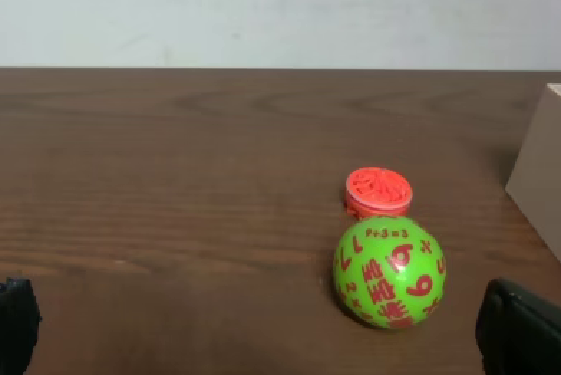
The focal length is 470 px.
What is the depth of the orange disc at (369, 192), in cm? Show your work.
True size ≈ 5.2 cm
Opposite edges: (346, 192), (412, 192)
Size in the image = 412 - 346 = 66 px
Depth = focal length × true size / size in the image = 470 × 5.2 / 66 = 37.0 cm
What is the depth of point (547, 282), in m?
0.32
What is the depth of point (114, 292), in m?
0.31
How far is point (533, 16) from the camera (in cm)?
59.6
